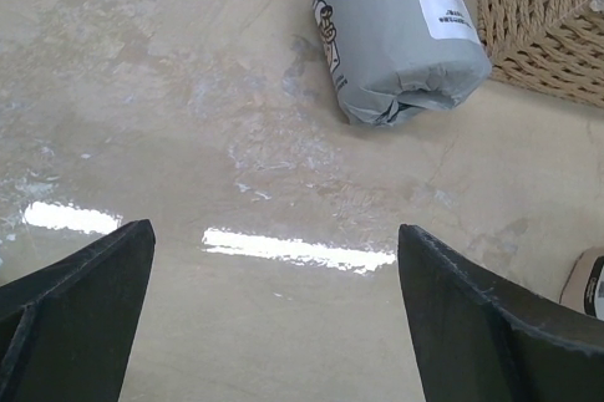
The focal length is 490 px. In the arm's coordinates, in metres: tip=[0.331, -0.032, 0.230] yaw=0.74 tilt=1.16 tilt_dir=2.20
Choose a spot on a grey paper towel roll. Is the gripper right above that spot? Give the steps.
Grey paper towel roll: at (405, 51)
Going straight down, the gripper lands at: (206, 276)
Error right in the image ≈ 0.116 m
Error up in the image ≈ 0.145 m
Image right, in the arm's axes = (cos(yaw), sin(yaw)) = (cos(0.74), sin(0.74)) = (0.738, 0.674)
Image up, in the arm's axes = (-sin(yaw), cos(yaw)) = (-0.674, 0.738)
Move = error right * image right + error up * image up = 0.116 * (0.738, 0.674) + 0.145 * (-0.674, 0.738) = (-0.012, 0.185) m
Goal = tip + move = (0.331, -0.032) + (-0.012, 0.185) = (0.319, 0.153) m
Distance to move = sqrt((-0.012)^2 + 0.185^2) = 0.185 m
Lined up (within 0.02 m)? 0.185 >= 0.02, so no
